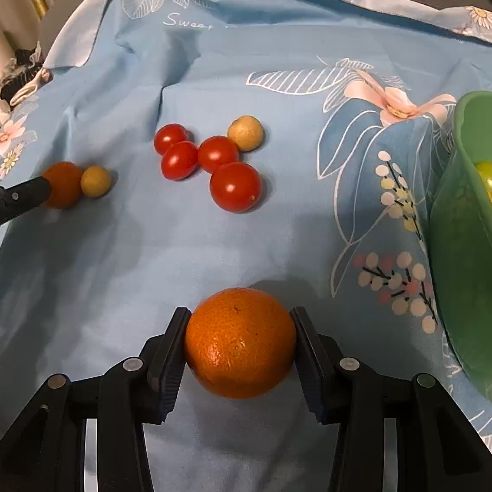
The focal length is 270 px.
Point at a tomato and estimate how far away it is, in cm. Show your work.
Position in the image: (236, 183)
Endpoints: (220, 166), (251, 206)
Apparent size = sqrt((251 - 220)**2 + (206 - 166)**2) = 51 px
True size ~ 3.0 cm
Depth = focal length * true size / apparent size = 270 * 3.0 / 51 = 15.9 cm
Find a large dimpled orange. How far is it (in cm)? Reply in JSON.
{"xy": [241, 336], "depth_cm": 8.9}
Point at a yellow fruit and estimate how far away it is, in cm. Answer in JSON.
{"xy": [246, 132], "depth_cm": 17.2}
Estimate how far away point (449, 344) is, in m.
0.097
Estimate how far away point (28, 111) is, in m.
0.322
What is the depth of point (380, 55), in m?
0.230
